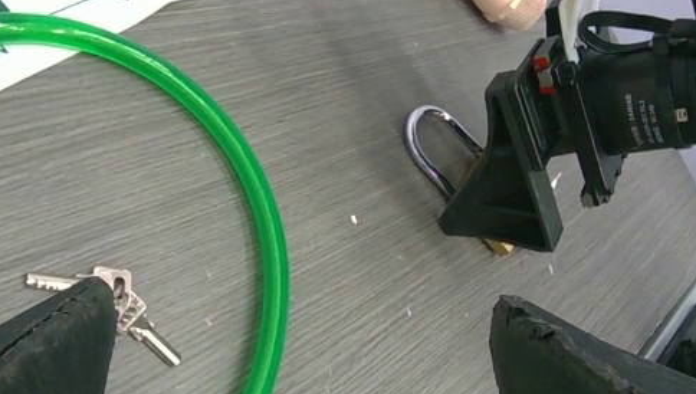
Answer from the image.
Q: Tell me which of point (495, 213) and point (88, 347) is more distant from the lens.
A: point (495, 213)
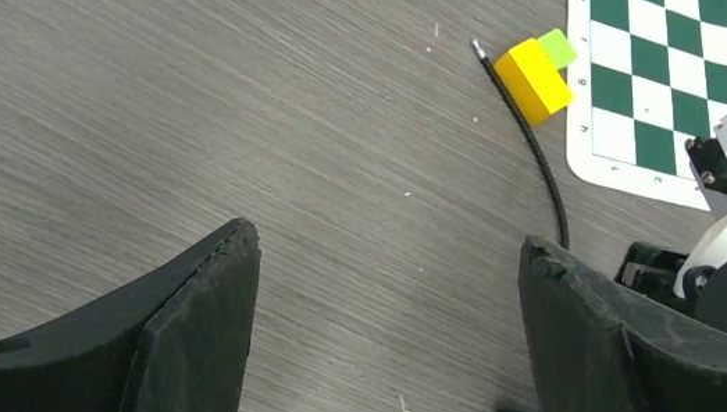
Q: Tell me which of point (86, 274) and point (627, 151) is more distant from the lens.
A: point (627, 151)
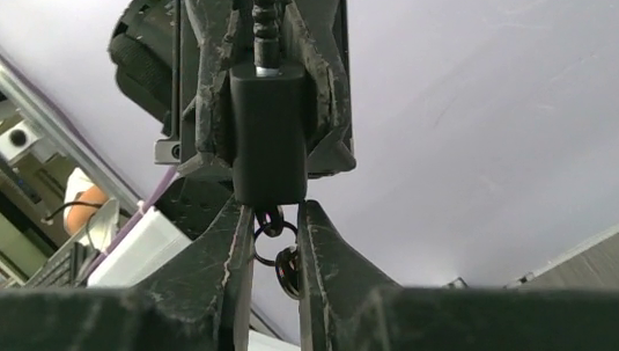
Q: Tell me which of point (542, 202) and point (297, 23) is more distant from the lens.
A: point (542, 202)
